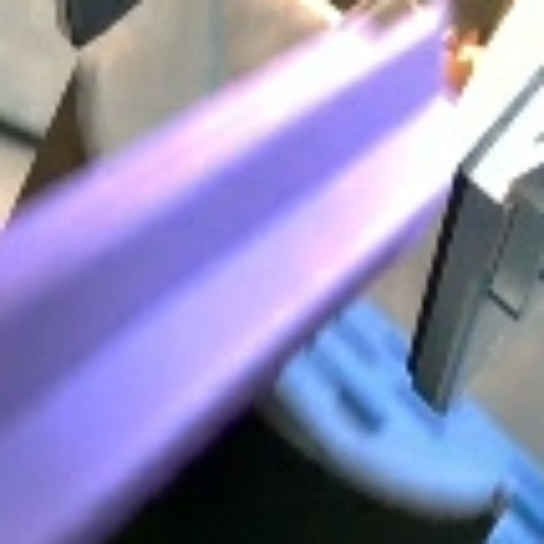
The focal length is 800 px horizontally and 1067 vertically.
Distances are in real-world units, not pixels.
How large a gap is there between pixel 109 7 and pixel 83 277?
72 mm

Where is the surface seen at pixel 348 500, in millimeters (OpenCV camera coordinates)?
(14, 33, 152)

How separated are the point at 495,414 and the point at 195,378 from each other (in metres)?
0.465

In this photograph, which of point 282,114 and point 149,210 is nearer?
point 149,210

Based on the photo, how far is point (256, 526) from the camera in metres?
0.159

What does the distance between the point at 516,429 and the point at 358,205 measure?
429 millimetres

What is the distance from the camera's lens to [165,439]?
0.118m

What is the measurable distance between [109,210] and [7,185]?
25.7 centimetres

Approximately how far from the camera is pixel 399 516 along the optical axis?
5.83 inches

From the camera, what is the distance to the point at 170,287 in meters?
0.129

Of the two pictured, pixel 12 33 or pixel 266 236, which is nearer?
pixel 266 236

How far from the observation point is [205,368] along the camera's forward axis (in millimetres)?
126

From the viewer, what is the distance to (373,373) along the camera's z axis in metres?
0.301

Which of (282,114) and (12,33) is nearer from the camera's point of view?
(282,114)

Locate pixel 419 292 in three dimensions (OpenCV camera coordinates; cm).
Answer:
(10.6, 1.2, 58.2)

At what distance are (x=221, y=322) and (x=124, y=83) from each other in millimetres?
408

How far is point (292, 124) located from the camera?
0.474ft

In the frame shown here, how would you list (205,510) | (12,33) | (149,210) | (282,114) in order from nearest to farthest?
(149,210) < (282,114) < (205,510) < (12,33)

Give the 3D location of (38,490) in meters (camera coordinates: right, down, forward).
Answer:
(-0.033, 0.023, 0.108)

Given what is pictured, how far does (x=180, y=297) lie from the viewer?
0.430 ft

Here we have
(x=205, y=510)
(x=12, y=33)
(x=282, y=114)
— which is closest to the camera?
(x=282, y=114)

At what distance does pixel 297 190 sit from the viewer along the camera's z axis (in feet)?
0.494

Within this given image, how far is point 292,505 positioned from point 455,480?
117mm
